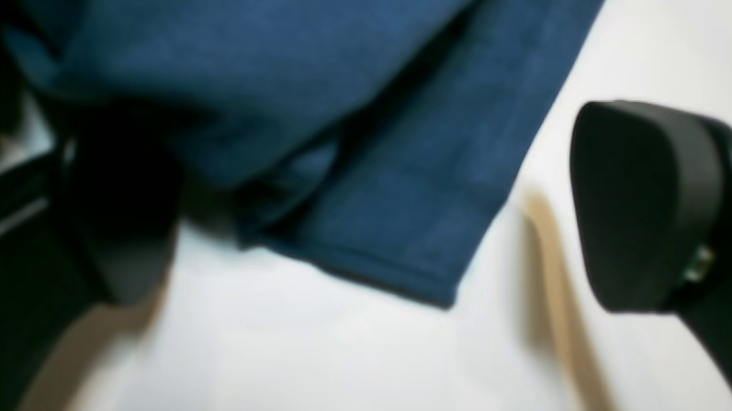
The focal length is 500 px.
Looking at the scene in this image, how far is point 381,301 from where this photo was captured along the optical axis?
0.432ft

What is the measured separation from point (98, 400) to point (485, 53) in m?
0.137

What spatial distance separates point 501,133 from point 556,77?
0.027m

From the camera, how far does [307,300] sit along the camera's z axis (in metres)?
0.131

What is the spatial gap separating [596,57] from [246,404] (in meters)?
0.142

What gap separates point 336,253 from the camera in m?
0.133

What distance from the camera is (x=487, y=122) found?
0.141m

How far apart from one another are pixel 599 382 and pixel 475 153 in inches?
2.59

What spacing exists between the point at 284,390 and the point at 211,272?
0.035 meters

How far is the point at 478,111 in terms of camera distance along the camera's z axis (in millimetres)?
141

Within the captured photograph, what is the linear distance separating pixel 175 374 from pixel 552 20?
146 millimetres

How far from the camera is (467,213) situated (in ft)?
0.445

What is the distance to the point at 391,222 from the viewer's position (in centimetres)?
13.5

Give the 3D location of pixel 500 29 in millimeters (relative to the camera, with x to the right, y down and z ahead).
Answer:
(41, -54, 148)

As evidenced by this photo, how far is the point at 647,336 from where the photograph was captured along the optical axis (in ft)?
0.428

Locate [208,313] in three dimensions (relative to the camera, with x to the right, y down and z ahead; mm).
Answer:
(-39, 27, 130)

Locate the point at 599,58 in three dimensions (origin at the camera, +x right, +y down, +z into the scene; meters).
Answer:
(0.075, -0.047, 0.153)

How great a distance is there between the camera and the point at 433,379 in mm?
126
